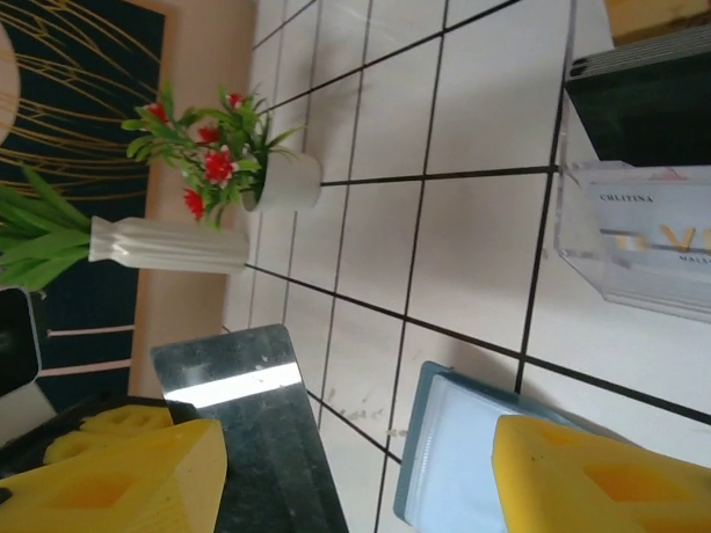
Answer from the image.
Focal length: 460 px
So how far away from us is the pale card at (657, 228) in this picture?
around 162mm
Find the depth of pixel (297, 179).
around 425mm
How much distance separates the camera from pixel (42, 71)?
around 583mm
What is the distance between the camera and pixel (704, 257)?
around 155mm
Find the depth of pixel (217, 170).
around 372mm
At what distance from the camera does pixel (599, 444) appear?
around 75mm
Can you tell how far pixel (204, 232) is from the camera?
around 576mm
